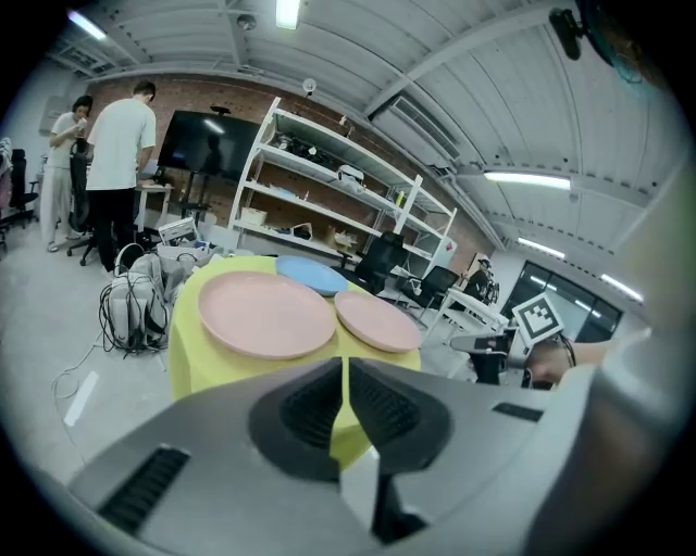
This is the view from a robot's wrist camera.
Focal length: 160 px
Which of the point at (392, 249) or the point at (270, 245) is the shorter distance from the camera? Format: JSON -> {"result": "point at (392, 249)"}
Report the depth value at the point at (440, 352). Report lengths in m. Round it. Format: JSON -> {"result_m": 1.9}
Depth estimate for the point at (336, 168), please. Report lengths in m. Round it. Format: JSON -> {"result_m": 2.1}
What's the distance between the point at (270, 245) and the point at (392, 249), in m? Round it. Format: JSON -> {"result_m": 1.7}
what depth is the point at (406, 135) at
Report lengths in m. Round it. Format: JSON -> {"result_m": 1.9}
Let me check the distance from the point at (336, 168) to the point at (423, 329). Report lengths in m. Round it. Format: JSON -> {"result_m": 2.7}
